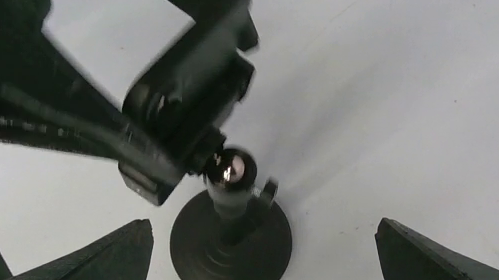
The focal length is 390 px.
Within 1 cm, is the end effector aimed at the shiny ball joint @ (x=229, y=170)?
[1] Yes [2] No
[2]

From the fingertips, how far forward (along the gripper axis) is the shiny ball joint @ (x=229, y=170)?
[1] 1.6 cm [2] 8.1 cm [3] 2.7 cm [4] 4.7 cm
[4]

